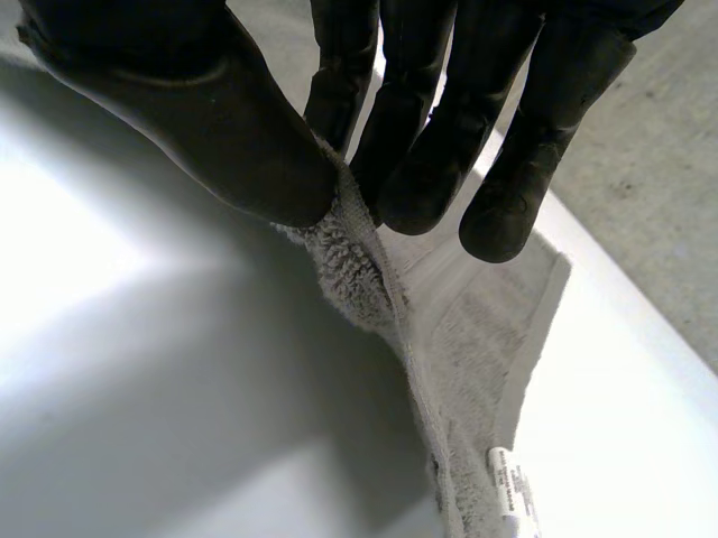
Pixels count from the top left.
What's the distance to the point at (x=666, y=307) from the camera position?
About 0.597 m.

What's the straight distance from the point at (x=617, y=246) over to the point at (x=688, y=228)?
About 0.083 m.

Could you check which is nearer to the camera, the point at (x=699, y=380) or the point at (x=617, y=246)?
The point at (x=699, y=380).

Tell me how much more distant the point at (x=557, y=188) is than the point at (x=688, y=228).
About 0.087 m.

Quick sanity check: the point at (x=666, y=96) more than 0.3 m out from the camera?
Yes.

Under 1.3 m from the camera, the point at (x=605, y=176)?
Yes.

